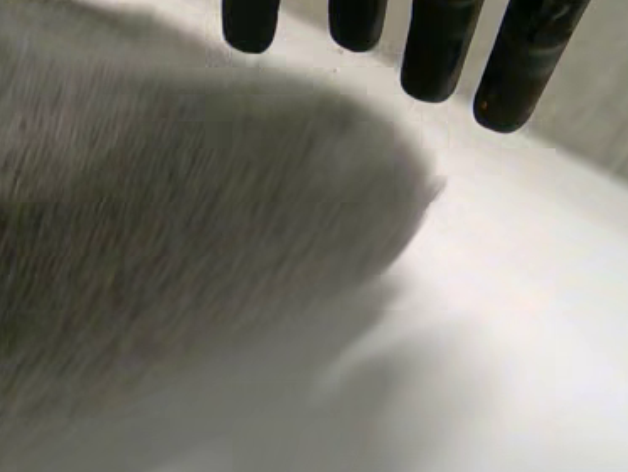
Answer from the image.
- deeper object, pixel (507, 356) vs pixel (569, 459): pixel (507, 356)
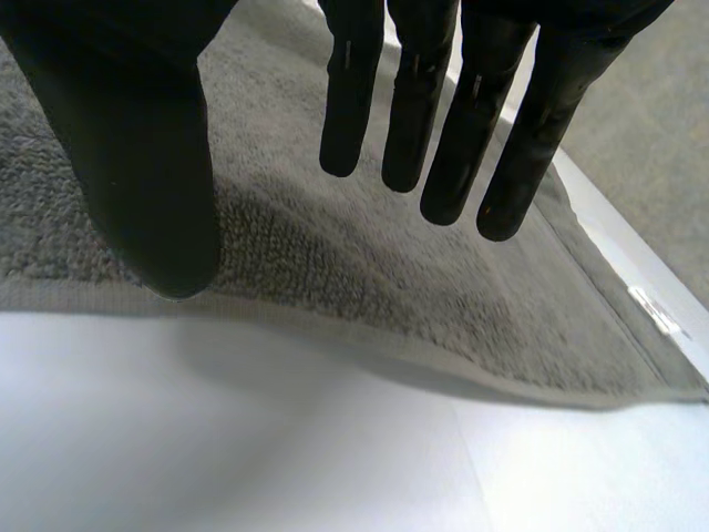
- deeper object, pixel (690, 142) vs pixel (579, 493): pixel (690, 142)
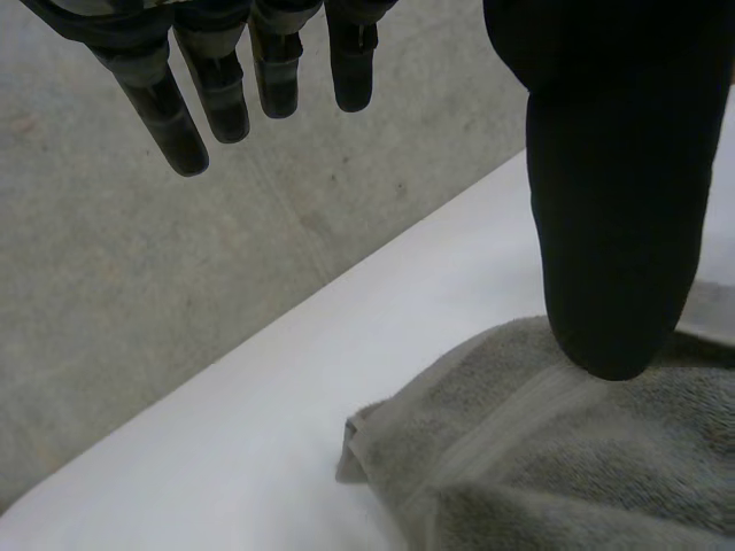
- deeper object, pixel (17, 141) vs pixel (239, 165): pixel (239, 165)
